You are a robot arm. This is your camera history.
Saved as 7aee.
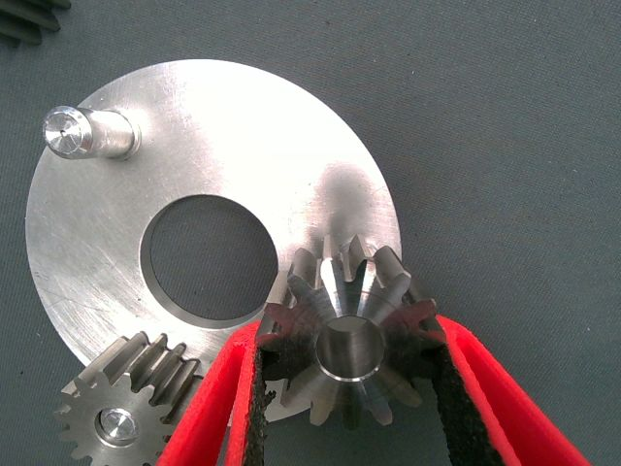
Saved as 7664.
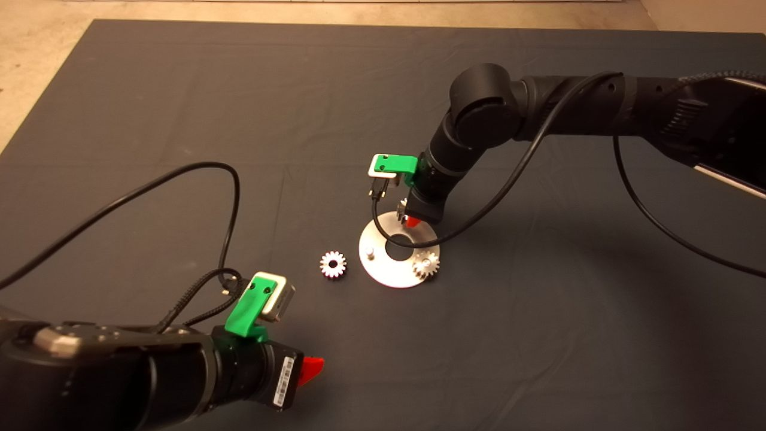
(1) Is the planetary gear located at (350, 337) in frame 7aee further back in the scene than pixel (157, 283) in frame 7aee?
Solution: no
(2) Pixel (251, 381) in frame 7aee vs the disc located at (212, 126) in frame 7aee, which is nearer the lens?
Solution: pixel (251, 381) in frame 7aee
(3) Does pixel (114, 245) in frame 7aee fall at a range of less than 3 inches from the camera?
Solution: no
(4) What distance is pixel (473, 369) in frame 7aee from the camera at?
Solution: 3.1 inches
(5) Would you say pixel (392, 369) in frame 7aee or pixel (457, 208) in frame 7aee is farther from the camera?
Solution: pixel (457, 208) in frame 7aee
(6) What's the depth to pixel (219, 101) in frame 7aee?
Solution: 4.8 inches
